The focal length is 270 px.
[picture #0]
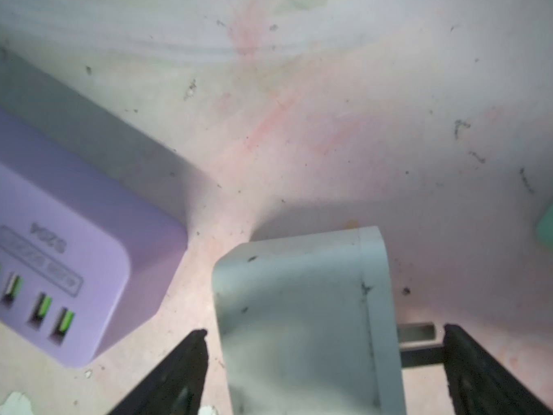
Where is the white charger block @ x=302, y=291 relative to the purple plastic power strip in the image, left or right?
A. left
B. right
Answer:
B. right
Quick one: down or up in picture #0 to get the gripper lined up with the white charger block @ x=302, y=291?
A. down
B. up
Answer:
B. up
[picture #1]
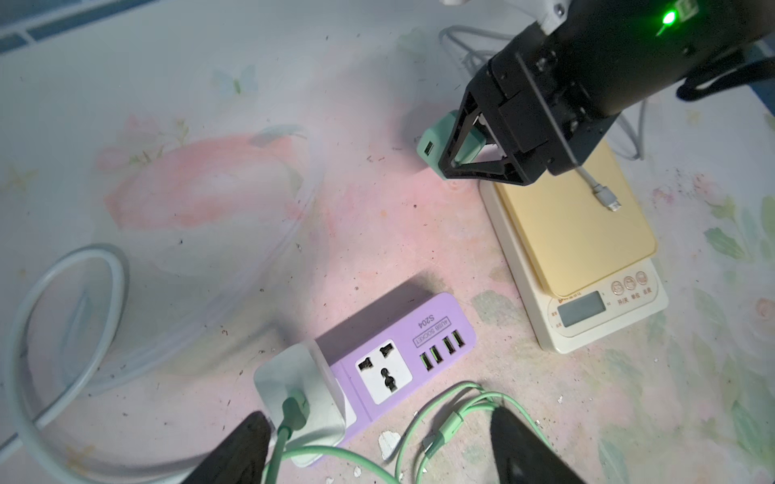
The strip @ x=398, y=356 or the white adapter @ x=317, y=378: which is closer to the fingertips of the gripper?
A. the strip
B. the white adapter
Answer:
B. the white adapter
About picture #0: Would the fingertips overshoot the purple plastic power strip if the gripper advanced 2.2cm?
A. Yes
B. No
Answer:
A. Yes
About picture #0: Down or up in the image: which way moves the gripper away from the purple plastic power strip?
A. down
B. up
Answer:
A. down
